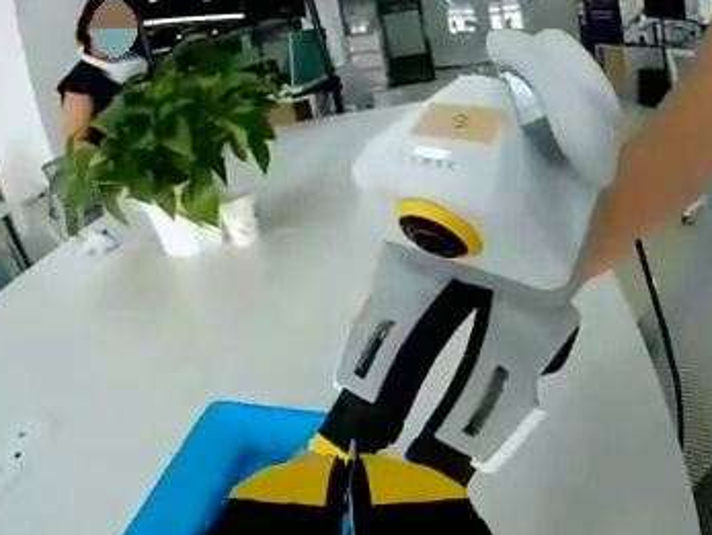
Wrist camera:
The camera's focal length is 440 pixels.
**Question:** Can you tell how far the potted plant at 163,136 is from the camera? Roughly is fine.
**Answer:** Approximately 53 cm

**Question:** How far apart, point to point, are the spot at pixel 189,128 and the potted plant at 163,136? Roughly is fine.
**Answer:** Approximately 4 cm

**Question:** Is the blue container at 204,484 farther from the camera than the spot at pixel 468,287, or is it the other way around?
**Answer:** The blue container at 204,484

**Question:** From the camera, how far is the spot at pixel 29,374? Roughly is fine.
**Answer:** Approximately 46 cm

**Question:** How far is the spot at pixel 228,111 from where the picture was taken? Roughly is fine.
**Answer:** Approximately 58 cm

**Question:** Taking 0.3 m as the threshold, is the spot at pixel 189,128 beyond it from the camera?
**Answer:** Yes

